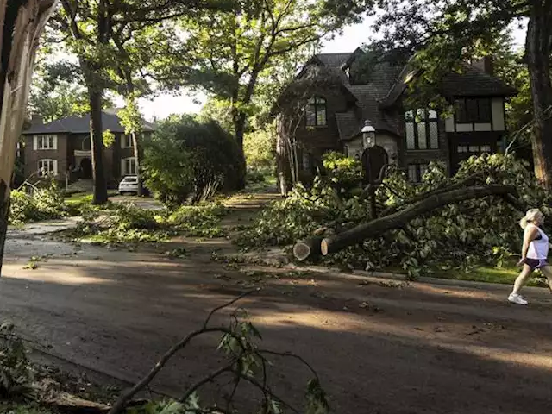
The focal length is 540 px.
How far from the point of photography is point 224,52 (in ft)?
122

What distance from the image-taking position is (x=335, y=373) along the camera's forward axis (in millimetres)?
5649

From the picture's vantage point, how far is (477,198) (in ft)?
42.8

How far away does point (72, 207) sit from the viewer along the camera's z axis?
2616cm

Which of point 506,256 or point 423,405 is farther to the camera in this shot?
point 506,256

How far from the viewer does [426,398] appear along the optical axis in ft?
16.7

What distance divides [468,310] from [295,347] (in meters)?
3.28

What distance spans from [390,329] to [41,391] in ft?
14.8

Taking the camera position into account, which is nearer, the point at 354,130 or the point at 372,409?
the point at 372,409

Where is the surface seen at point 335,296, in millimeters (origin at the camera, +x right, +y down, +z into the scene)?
(988, 1519, 9325)

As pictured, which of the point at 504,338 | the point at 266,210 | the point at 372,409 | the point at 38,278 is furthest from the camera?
the point at 266,210

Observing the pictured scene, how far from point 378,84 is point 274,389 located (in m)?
32.7

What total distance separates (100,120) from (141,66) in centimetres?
433

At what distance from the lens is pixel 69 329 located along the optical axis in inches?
274

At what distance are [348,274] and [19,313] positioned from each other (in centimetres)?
642

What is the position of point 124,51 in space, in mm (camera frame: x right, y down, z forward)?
(-6220, -6366, 21675)

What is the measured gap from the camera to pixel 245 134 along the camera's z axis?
48593 mm

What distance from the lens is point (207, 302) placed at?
8.69 m

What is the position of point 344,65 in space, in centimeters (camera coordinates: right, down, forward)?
(371, -788, 3101)

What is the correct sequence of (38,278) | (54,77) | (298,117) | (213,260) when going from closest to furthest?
(38,278) → (213,260) → (54,77) → (298,117)

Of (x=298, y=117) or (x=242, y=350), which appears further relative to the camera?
(x=298, y=117)

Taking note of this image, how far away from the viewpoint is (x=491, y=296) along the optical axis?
9.36 meters

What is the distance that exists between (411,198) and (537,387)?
300 inches
